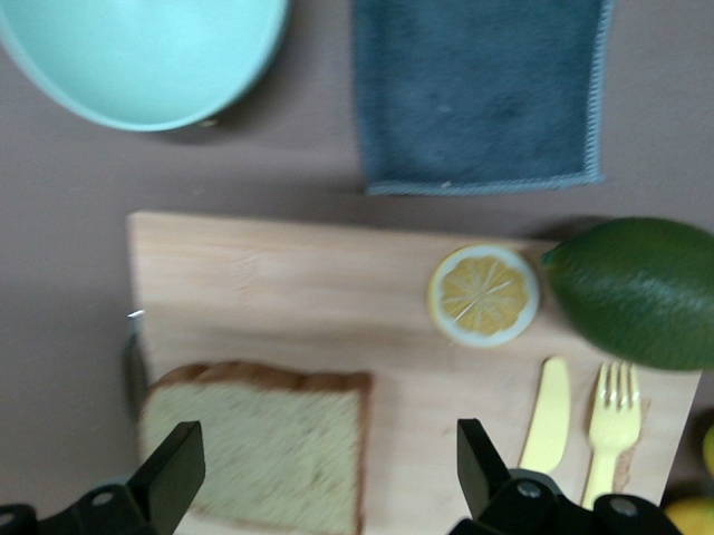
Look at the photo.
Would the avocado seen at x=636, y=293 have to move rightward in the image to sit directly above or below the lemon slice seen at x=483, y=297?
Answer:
No.
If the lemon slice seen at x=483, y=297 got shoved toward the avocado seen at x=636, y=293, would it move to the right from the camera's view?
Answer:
Yes.
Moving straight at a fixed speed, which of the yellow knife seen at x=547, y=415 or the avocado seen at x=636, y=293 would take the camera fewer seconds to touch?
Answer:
The avocado.
